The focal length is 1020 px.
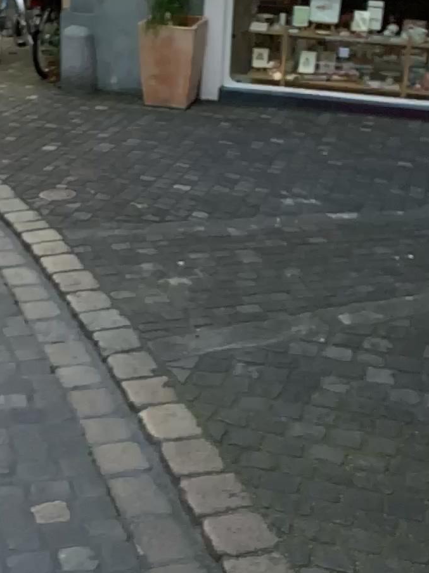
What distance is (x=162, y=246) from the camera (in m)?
4.53

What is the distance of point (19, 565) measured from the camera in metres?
2.35

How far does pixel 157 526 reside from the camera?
255 cm

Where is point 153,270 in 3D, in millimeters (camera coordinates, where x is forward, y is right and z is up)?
(4232, -256, 67)

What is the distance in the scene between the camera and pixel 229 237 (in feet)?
15.4

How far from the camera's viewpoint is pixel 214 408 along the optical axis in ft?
10.1

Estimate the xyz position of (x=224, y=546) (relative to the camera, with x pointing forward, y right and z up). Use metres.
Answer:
(2.41, 0.02, -0.60)

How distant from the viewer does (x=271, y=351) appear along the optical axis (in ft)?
11.4

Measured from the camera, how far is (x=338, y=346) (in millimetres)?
3519

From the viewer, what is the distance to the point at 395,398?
3.19 meters

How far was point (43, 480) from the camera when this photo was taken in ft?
8.89
